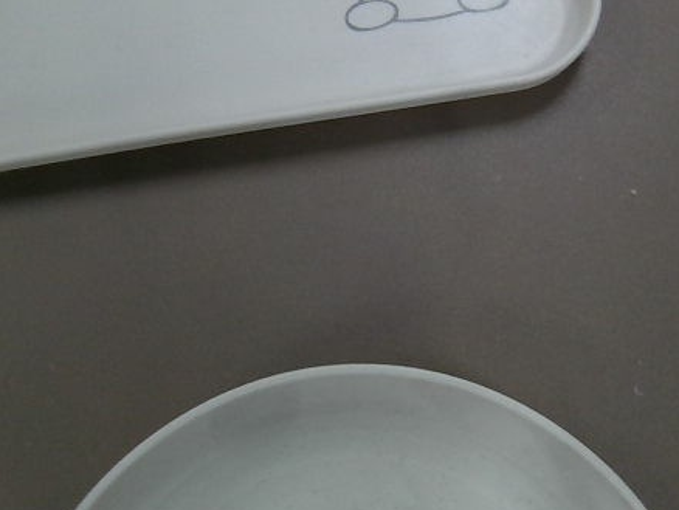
From the lens, the spot at pixel (591, 478) is about 20.1 centimetres away.
The image puts the spot at pixel (661, 141) at a depth of 24.4 centimetres.
Comparing how far the spot at pixel (279, 459) and the spot at pixel (89, 217) are from the camera, the nearer is the spot at pixel (279, 459).
The distance from the camera to the spot at pixel (267, 451) comes out to 21.7 centimetres.
The spot at pixel (535, 383) has a depth from the camera of 22.7 centimetres.
The depth of the spot at pixel (453, 118) is 25.2 centimetres.
distance from the spot at pixel (267, 451) to the spot at pixel (535, 383) is roughly 8.8 centimetres
